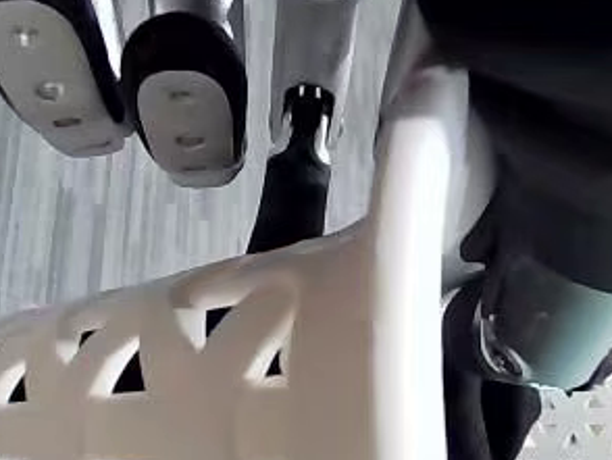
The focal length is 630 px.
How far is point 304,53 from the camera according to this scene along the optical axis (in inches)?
4.82

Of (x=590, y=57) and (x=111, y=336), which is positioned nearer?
(x=590, y=57)

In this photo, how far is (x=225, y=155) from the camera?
0.118 meters

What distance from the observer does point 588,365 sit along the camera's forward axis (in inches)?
4.26

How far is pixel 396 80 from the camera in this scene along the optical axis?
2.90 inches

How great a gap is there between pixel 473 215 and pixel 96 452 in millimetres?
60

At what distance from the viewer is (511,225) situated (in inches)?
3.23

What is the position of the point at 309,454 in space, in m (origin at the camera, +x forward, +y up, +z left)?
(0.066, -0.023, 0.000)

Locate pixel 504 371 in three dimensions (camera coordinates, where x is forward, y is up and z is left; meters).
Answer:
(0.114, -0.026, -0.036)

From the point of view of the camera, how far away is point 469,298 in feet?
0.337

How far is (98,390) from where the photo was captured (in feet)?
0.298

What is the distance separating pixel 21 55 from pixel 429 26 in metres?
0.068

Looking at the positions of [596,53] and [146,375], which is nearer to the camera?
[596,53]

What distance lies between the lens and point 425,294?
0.216 feet

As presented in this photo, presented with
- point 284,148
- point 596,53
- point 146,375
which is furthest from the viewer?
point 284,148

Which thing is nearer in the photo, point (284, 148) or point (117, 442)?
point (117, 442)

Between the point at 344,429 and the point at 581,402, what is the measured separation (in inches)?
7.77

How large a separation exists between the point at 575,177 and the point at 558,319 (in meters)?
0.035

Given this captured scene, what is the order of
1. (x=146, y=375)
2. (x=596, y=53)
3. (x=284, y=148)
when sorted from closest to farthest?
(x=596, y=53) → (x=146, y=375) → (x=284, y=148)

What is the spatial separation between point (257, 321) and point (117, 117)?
60 millimetres

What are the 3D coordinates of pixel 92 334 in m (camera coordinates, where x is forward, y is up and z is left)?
(0.096, -0.015, 0.032)

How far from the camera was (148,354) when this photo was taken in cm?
8.6
